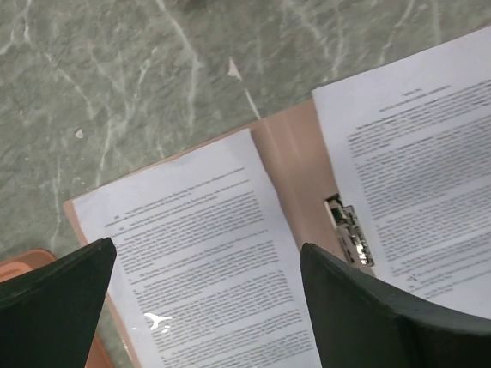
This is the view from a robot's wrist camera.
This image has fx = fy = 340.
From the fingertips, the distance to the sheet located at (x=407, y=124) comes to 30.1 centimetres.
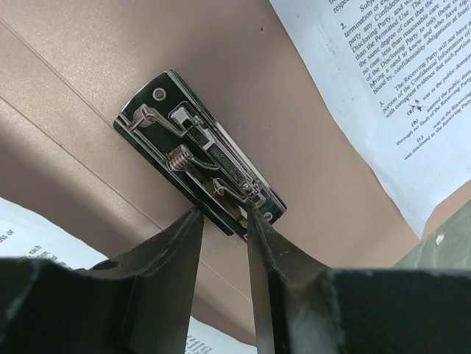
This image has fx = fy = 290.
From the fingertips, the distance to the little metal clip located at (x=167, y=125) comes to 5.3 centimetres.
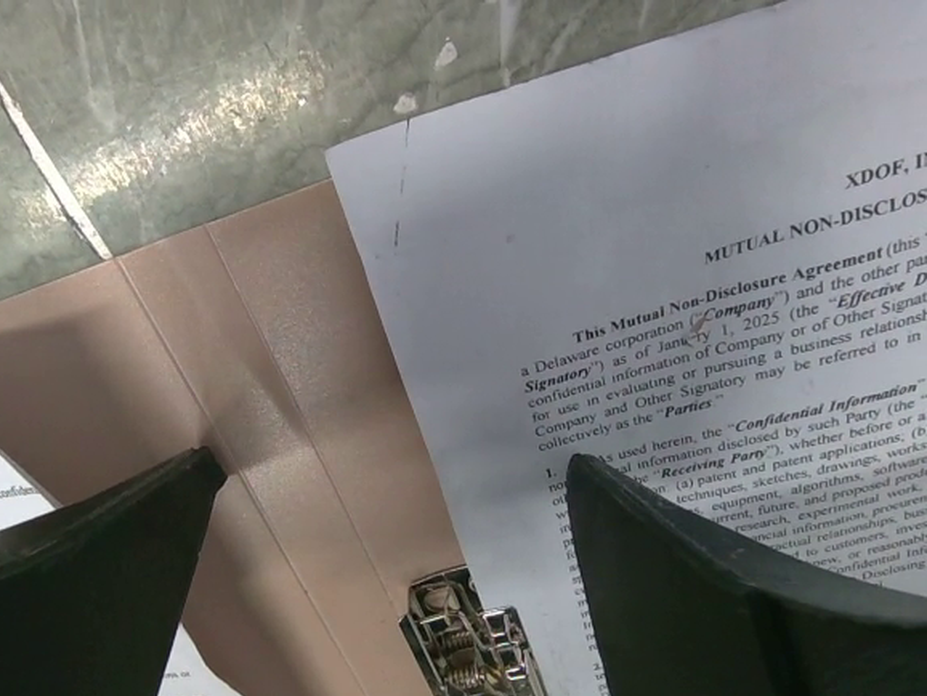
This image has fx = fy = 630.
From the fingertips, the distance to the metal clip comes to 6.5 centimetres.
